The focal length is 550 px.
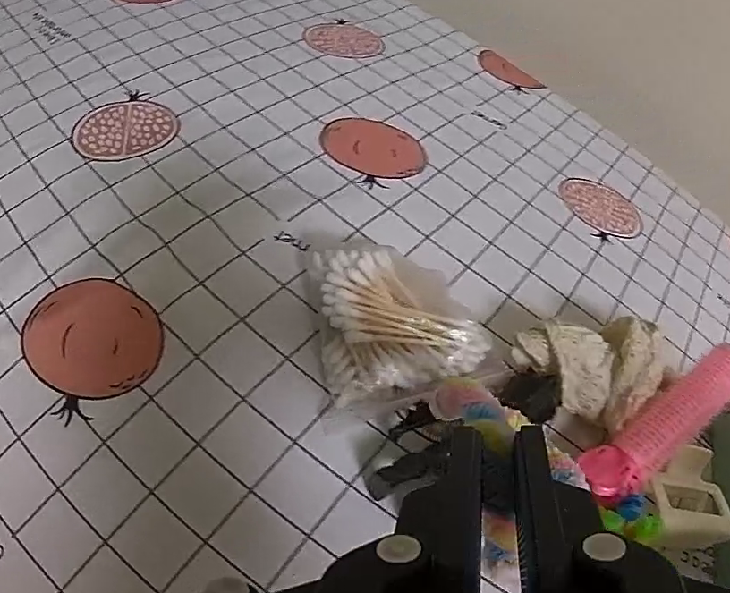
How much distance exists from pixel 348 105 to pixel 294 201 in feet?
0.365

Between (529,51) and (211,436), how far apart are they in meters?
0.490

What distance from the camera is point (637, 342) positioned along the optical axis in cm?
23.7

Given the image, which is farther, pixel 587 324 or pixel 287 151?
pixel 287 151

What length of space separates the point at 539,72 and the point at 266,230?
0.378 metres

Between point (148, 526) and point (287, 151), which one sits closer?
point (148, 526)

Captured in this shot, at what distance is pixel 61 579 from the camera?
0.168 meters

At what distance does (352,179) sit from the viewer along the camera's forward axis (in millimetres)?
333

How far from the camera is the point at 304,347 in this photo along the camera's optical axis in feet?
0.839

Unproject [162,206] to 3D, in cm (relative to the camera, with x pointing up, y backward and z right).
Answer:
(4.8, -28.5, -11.3)

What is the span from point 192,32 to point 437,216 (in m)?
0.259

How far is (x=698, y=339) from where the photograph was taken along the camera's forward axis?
1.064 feet

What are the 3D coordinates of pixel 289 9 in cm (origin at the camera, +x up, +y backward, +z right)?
(25.8, -45.1, -8.0)

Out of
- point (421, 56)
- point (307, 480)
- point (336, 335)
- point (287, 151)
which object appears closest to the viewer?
point (307, 480)

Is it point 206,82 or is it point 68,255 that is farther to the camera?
point 206,82

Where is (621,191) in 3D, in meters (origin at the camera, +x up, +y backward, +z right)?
(0.087, -0.405, 0.205)

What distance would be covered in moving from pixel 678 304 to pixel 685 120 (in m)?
0.229

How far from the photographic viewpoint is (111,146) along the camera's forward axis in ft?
0.993

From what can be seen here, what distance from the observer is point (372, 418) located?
242mm

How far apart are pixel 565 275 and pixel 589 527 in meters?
0.268

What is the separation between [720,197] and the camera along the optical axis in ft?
1.499

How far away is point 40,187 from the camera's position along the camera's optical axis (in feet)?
0.893

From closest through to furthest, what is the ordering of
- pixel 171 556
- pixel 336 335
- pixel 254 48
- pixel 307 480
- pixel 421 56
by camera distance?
pixel 171 556 → pixel 307 480 → pixel 336 335 → pixel 254 48 → pixel 421 56
